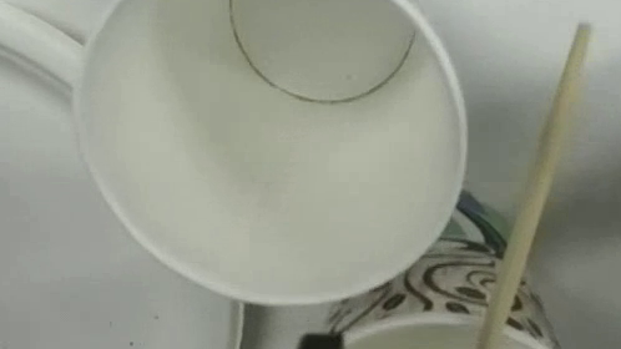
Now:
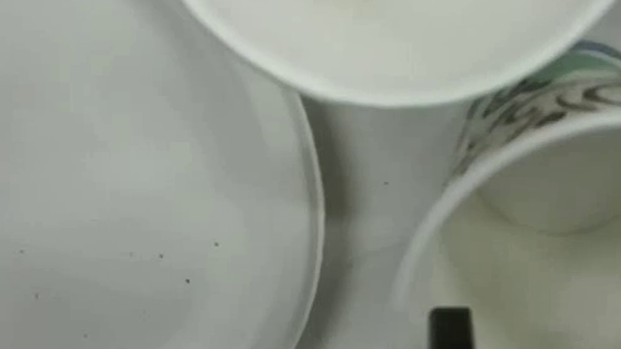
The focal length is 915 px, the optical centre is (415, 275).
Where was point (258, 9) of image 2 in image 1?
[186, 223]
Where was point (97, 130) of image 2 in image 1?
[60, 227]
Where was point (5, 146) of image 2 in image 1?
out of view
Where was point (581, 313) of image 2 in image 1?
out of view
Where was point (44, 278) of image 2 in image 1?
[9, 337]
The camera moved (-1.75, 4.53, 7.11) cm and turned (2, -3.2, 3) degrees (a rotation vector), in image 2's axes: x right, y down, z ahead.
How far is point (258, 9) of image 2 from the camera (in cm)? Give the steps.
Same point in image 1: (186, 223)
Lens distortion: small
Without the rotation = (186, 223) rotated by (-2, 3.2, -3) degrees = (238, 266)
Parallax in y = 266 - 9 = 257 px
Pixels from centre = 266 - 275 = -9 px
Depth = (focal length · move down - pixels from centre · move ahead) / parallax = (915 · 4.53 - (-9) · 7.11) / 257 = (4144.95 - (-63.99)) / 257 = 4208.94 / 257 = 16.4 cm
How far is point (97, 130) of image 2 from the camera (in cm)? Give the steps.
Same point in image 1: (60, 227)
Lens distortion: small
Without the rotation = (60, 227) rotated by (-2, 3.2, -3) degrees = (117, 277)
Parallax in y = 277 - 130 = 147 px
Pixels from centre = 277 - 275 = 2 px
Depth = (focal length · move down - pixels from centre · move ahead) / parallax = (915 · 4.53 - 2 · 7.11) / 147 = (4144.95 - 14.22) / 147 = 4130.73 / 147 = 28.1 cm
